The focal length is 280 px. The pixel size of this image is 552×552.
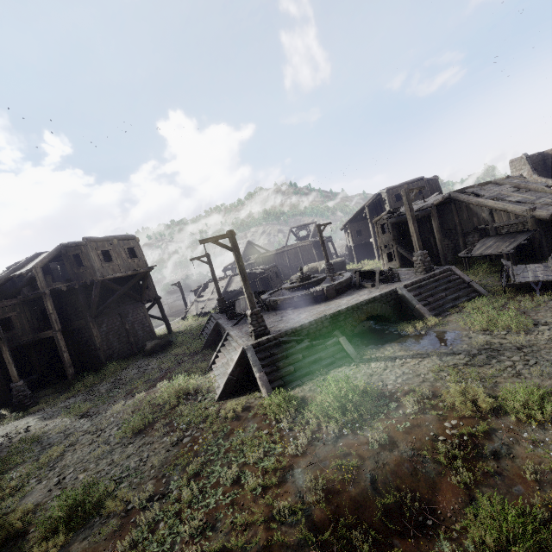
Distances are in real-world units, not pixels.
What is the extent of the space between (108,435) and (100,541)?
203 inches

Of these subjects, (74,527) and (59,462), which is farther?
(59,462)

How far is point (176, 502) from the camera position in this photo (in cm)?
612

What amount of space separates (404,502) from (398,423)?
1.78 meters

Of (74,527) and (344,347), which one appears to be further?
(344,347)

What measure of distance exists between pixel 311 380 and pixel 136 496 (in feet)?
19.8

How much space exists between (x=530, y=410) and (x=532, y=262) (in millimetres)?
15561

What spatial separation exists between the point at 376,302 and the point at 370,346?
94.7 inches

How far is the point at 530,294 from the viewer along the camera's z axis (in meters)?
12.3

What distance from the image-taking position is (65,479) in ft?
27.5

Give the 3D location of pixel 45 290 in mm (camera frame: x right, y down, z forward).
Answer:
(-15177, 936, 18156)

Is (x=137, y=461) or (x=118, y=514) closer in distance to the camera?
(x=118, y=514)

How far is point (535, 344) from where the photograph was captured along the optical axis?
8.48 m

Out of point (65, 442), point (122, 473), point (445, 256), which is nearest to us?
point (122, 473)

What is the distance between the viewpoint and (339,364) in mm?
10750

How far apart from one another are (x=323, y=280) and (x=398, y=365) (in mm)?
8728

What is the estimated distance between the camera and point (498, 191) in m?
21.0

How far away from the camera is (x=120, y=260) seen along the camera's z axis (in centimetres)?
2166

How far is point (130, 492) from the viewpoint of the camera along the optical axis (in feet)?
23.2

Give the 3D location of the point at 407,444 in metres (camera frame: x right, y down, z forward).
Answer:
(2.99, 3.83, 6.27)

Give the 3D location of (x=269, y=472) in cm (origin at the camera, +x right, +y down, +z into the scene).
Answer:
(-15, 458, 644)

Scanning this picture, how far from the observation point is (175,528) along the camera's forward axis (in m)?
5.59

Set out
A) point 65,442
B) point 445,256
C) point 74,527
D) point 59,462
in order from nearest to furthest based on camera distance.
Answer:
1. point 74,527
2. point 59,462
3. point 65,442
4. point 445,256
